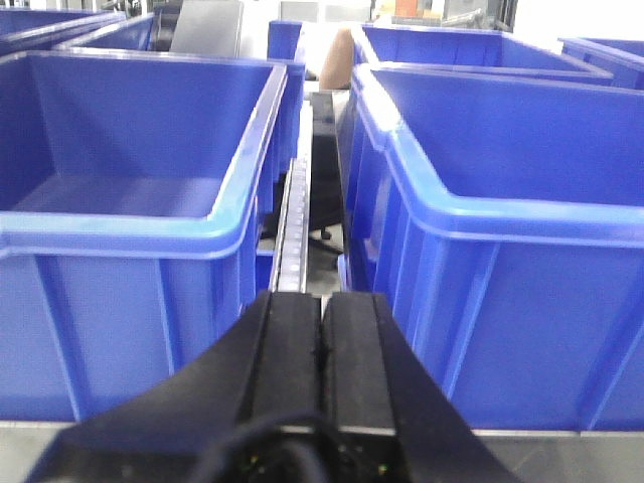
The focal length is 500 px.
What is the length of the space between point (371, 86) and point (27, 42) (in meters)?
0.480

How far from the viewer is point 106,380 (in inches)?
12.51

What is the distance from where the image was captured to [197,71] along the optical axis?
63.4 cm

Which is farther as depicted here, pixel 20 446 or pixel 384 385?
pixel 20 446

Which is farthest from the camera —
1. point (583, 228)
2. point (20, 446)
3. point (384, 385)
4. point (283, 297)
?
point (20, 446)

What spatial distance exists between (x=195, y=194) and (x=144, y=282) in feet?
1.322

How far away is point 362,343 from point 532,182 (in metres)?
0.598

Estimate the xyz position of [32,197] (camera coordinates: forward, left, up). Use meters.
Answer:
(0.632, 0.351, 0.028)

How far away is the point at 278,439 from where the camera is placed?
68mm

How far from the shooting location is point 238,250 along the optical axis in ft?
0.918

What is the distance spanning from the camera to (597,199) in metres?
0.622

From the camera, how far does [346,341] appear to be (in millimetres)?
97

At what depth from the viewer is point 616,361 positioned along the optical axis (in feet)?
1.014

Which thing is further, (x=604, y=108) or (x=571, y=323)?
(x=604, y=108)

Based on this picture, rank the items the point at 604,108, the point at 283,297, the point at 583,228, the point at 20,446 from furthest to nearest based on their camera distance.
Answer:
the point at 604,108 → the point at 20,446 → the point at 583,228 → the point at 283,297

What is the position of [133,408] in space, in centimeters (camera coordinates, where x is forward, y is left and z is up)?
(6.9, 2.4, -2.6)

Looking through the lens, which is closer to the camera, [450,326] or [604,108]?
[450,326]

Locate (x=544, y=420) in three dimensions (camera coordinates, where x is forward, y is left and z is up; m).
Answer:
(0.342, -0.160, -0.137)

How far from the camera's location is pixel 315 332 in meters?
0.100

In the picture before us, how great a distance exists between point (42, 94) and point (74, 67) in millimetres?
58

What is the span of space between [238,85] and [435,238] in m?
0.446

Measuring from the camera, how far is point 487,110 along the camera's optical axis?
0.591 m

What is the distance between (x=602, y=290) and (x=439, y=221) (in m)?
0.111
